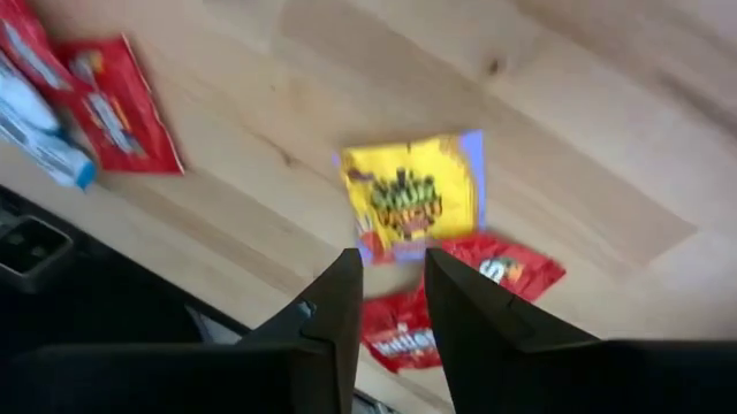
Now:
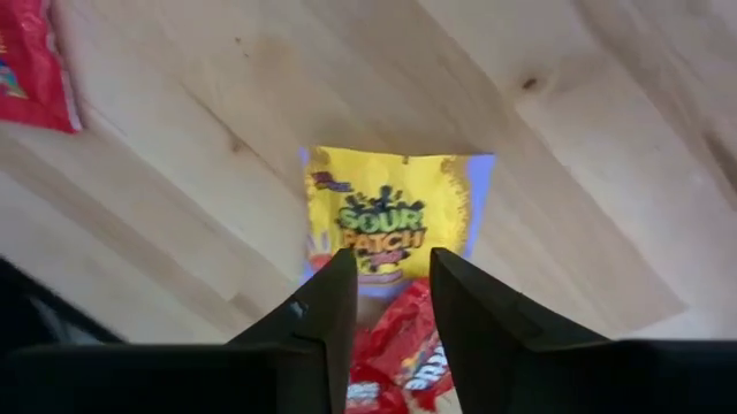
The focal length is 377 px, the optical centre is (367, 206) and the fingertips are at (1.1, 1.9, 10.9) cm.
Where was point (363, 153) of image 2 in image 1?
[377, 147]
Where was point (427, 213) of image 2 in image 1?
[439, 185]
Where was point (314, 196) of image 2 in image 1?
[352, 188]
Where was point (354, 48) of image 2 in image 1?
[355, 73]
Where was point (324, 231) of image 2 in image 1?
[365, 214]
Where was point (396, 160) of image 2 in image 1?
[402, 147]
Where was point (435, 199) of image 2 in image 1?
[442, 173]
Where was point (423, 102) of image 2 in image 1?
[415, 100]
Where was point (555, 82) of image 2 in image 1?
[513, 62]
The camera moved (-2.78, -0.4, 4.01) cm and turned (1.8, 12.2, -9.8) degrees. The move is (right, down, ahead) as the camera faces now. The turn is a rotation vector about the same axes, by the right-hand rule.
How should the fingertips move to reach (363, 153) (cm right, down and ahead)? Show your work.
Match in image 1: (377, 147)
Lens distortion: small
Corrected for the turn = (377, 147) rotated by (-1.8, -12.2, 9.8) degrees = (306, 154)
Parallax in x = 306 - 363 = -57 px
Pixels from centre = 306 - 367 = -61 px
Depth = (focal length · move right - pixels from centre · move ahead) / parallax = (377 · (-2.78) - (-61) · 4.01) / (-57) = (-1048.06 - (-244.61)) / (-57) = -803.45 / (-57) = 14.1 cm
Right of the camera = (x - centre x) · depth / focal length = (363 - 367) · 14.1 / 377 = -0.1 cm
Down from the camera = (y - centre y) · depth / focal length = (153 - 206) · 14.1 / 377 = -2.0 cm
Offset = (right, down, depth) - fingertips = (-0.1, -2.0, 14.1) - (1.1, 1.9, 10.9) = (-1.2, -3.9, 3.2) cm
Between the fingers? no
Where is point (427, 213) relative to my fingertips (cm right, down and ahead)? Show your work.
Match in image 1: (439, 185)
Lens distortion: small
Corrected for the turn = (439, 185) rotated by (-1.8, -12.2, 9.8) degrees = (360, 203)
Parallax in x = 360 - 427 = -67 px
Pixels from centre = 360 - 367 = -7 px
Depth = (focal length · move right - pixels from centre · move ahead) / parallax = (377 · (-2.78) - (-7) · 4.01) / (-67) = (-1048.06 - (-28.07)) / (-67) = -1019.99 / (-67) = 15.2 cm
Right of the camera = (x - centre x) · depth / focal length = (427 - 367) · 15.2 / 377 = 2.4 cm
Down from the camera = (y - centre y) · depth / focal length = (213 - 206) · 15.2 / 377 = 0.3 cm
Offset = (right, down, depth) - fingertips = (2.4, 0.3, 15.2) - (1.1, 1.9, 10.9) = (1.3, -1.6, 4.3) cm
Between the fingers? no
